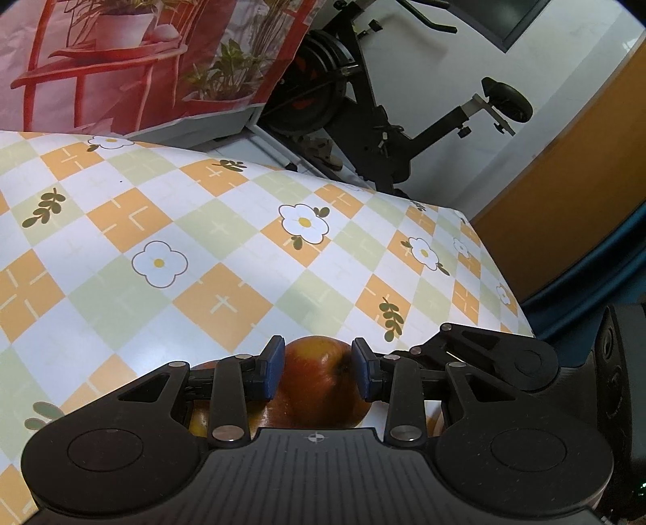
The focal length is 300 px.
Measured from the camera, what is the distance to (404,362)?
9.9cm

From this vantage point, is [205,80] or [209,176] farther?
[205,80]

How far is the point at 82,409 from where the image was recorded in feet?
0.18

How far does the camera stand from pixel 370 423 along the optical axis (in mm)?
201

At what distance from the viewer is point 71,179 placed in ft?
0.64

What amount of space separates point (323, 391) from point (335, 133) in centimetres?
119.9

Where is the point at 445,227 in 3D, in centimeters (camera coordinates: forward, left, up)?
(48.7, -22.4, 7.9)

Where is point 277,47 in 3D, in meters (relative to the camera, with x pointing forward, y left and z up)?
(0.814, 0.136, 0.771)

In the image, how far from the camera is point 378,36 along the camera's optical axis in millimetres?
1044

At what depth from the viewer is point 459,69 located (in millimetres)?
971

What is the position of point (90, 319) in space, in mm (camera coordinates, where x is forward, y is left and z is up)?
(154, 146, -30)

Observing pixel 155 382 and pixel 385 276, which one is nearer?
pixel 155 382

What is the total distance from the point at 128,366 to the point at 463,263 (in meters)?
0.46

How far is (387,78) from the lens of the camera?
3.727 ft

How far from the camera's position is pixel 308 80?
3.392 ft

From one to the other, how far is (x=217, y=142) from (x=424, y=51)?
981mm

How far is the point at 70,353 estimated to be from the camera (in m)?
0.13

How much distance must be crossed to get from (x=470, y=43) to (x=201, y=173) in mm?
1313

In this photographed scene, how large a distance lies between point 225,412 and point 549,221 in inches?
36.06

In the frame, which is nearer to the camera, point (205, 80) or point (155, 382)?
point (155, 382)

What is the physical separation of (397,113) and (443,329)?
130.4 cm

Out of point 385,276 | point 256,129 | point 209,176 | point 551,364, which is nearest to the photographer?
point 551,364

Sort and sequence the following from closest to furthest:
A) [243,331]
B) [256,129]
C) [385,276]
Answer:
1. [243,331]
2. [385,276]
3. [256,129]
